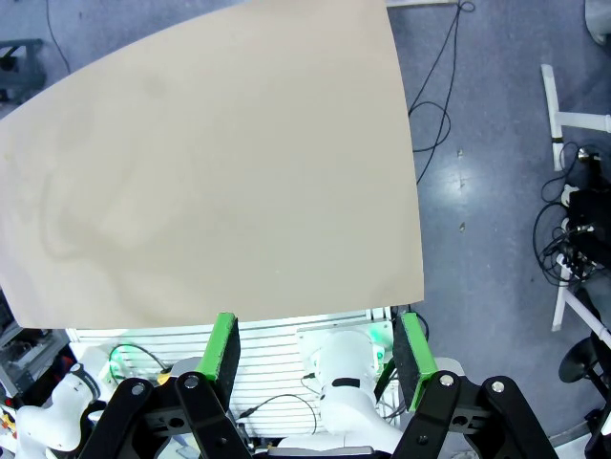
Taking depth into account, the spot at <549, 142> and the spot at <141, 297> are one hundred seventy-two centimetres apart.
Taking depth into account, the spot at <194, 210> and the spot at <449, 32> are one hundred thirty centimetres apart.
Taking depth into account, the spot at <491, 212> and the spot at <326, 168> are one hundred nineteen centimetres apart.
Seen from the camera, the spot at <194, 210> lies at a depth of sixty-three centimetres.
